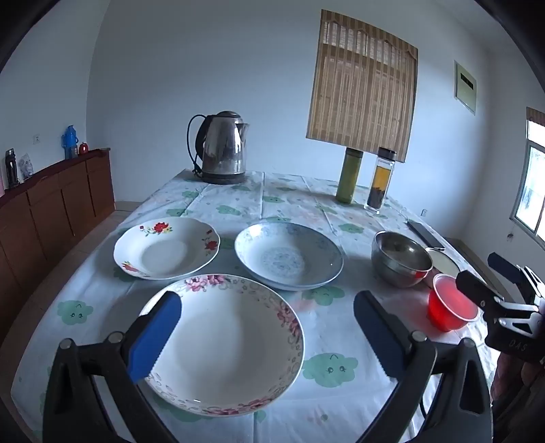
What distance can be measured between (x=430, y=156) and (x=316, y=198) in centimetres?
224.8

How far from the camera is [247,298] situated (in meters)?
0.248

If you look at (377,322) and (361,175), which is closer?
(377,322)

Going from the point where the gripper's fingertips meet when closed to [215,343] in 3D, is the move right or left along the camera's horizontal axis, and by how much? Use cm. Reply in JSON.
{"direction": "left", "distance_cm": 5.5}

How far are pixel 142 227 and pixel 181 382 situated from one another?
11.14 inches

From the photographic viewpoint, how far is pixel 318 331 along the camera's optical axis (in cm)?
22.9

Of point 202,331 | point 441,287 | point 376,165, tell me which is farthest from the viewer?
point 376,165

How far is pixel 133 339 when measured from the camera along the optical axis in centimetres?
6.2

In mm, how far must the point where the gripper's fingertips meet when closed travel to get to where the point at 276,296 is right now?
113

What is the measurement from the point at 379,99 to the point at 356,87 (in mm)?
272

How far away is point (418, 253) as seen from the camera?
326 mm

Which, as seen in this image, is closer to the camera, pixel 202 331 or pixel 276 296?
pixel 202 331

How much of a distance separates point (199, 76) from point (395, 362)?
6.963 ft

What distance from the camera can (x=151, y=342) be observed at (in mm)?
71

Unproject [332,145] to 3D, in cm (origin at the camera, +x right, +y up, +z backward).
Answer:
(63.8, 83.9, -180.9)

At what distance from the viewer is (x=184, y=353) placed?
17.7 centimetres

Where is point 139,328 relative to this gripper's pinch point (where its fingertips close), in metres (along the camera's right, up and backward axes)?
(-0.053, -0.006, 0.061)

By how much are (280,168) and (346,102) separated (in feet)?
3.119

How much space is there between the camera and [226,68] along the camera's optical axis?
55.47 inches

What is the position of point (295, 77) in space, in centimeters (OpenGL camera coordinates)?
(26.2, 138.9, -147.7)

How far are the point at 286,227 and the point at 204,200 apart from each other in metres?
0.252

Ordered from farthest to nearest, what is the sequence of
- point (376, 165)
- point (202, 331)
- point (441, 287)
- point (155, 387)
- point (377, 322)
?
point (376, 165) > point (441, 287) > point (202, 331) > point (155, 387) > point (377, 322)

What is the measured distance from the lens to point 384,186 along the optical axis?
1.919ft

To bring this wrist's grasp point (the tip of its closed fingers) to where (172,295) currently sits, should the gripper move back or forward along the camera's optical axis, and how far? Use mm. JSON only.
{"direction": "back", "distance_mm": 33}

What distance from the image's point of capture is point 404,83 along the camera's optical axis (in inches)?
55.62

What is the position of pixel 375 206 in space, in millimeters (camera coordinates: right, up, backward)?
(364, 87, -620)

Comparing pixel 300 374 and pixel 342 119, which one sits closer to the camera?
pixel 300 374
